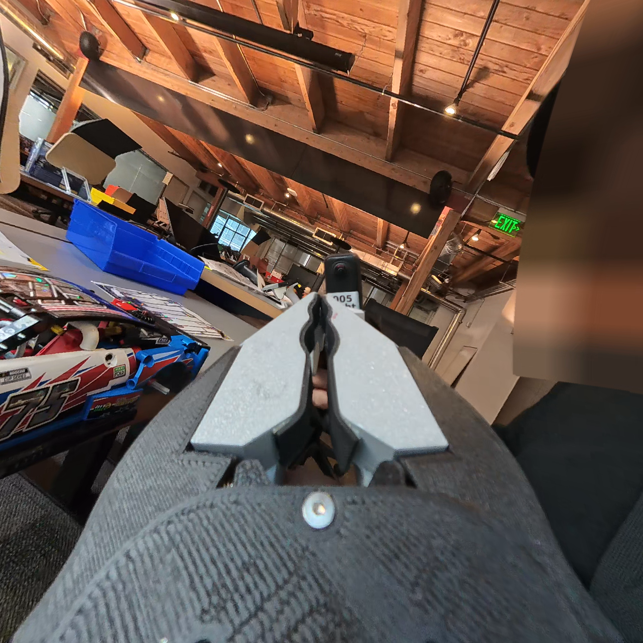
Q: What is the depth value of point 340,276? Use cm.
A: 33.1
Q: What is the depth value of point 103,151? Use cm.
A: 173.6
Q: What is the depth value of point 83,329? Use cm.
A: 16.9
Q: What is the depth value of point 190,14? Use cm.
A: 298.8
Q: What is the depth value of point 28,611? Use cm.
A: 54.7
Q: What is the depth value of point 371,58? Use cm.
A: 294.8
